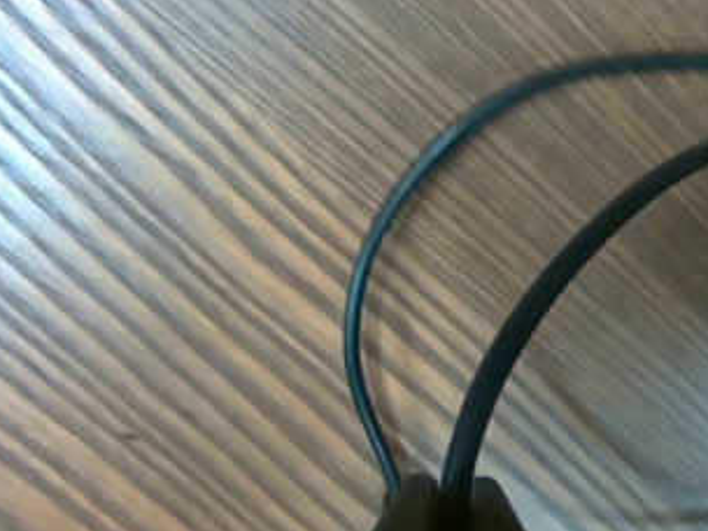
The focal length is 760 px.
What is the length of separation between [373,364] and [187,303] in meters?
0.043

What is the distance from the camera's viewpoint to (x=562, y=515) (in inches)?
7.20

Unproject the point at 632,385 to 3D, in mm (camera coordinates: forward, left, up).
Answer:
(168, -64, -28)

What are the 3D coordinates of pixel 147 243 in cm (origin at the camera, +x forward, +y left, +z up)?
(16.6, 4.3, 0.5)

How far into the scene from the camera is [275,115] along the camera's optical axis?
15.3cm

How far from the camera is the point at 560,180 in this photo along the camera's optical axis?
0.500 ft

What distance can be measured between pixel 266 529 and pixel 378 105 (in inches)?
4.25

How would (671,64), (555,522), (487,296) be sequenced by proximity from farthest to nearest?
(555,522) → (487,296) → (671,64)

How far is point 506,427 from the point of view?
175 millimetres

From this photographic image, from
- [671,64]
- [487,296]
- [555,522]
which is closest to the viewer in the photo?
[671,64]

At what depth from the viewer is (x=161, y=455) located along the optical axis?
18.6 centimetres

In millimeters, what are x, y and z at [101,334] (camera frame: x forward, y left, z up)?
(175, 55, -15)

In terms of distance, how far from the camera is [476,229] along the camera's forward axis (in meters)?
0.158

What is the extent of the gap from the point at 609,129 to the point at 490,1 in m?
0.035

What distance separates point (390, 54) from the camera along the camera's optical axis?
14.7 centimetres

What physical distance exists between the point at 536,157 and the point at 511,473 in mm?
78

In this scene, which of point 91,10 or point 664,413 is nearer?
point 91,10

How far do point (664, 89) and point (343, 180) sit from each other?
68mm

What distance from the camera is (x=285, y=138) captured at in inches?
6.10

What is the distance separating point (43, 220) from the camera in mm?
166

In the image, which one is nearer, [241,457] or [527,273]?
[527,273]

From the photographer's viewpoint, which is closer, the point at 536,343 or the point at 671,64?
the point at 671,64

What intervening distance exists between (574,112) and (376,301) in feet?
0.190
